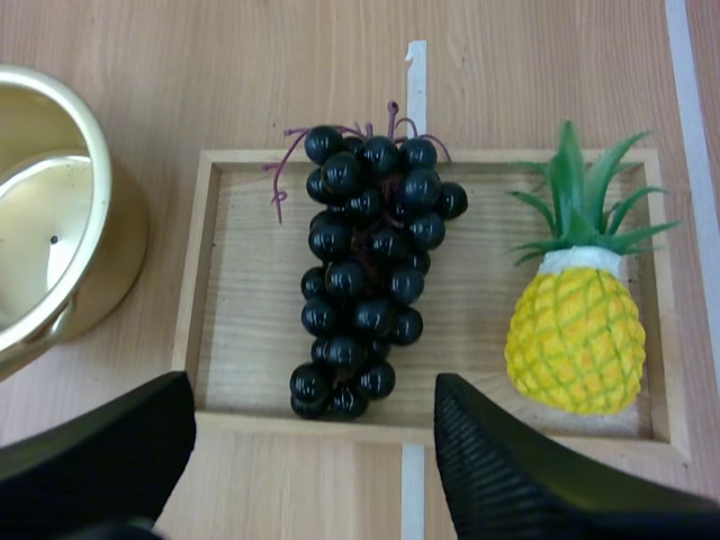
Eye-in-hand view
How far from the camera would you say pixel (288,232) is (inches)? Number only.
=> 10.3
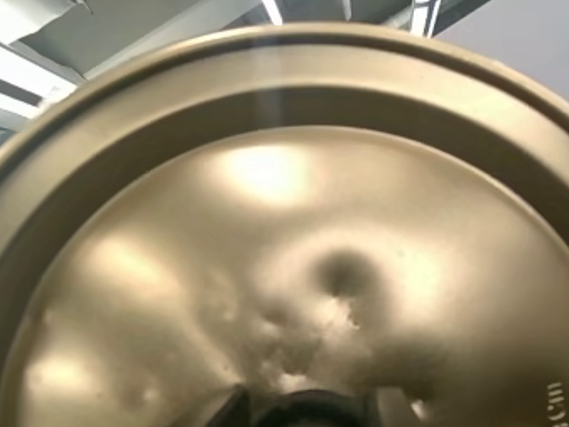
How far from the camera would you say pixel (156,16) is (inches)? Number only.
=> 112.5
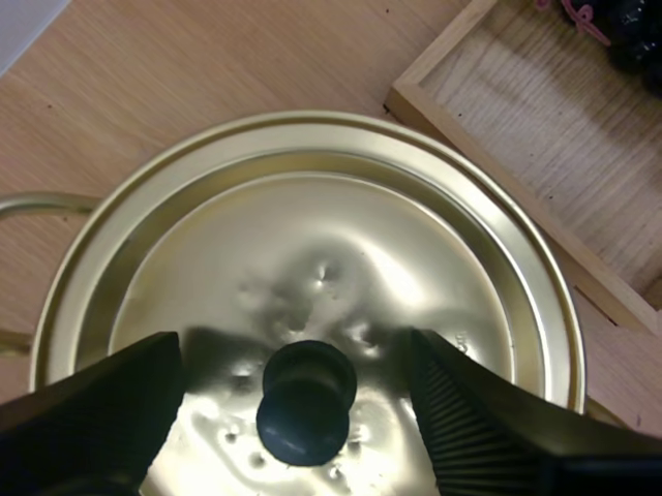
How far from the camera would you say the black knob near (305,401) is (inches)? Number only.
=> 3.7
